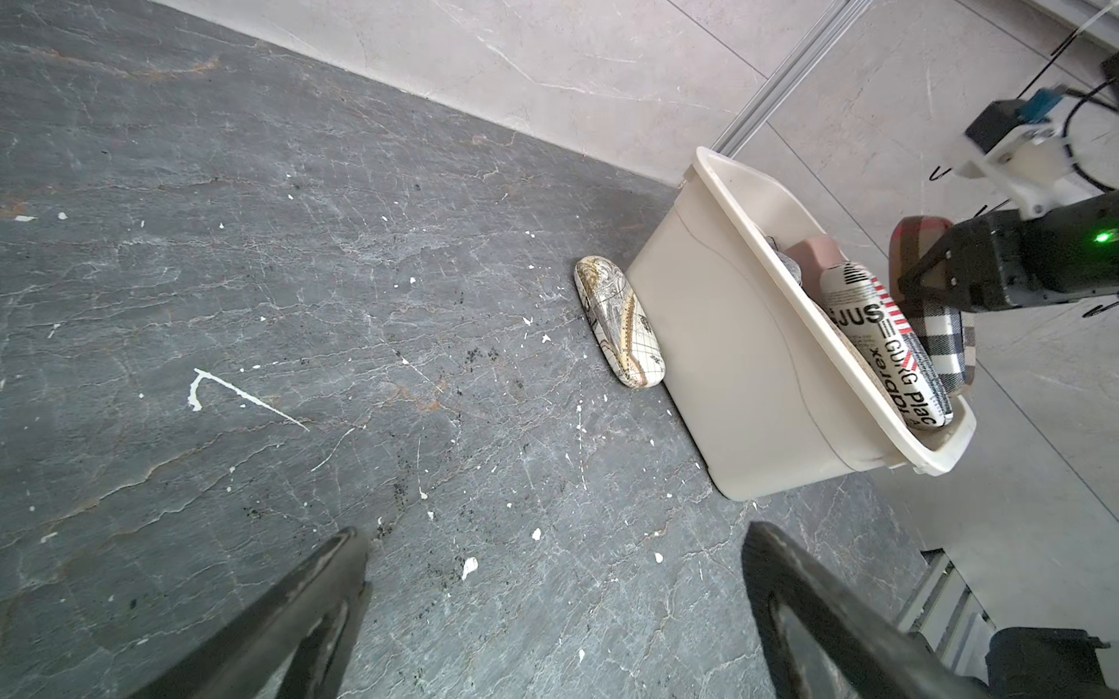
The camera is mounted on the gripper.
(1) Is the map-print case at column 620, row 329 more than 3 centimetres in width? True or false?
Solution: True
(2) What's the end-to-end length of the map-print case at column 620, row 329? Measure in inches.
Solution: The maximum extent of the map-print case at column 620, row 329 is roughly 6.1 inches.
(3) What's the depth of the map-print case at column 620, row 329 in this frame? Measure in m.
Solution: Looking through the camera, the map-print case at column 620, row 329 is about 0.405 metres away.
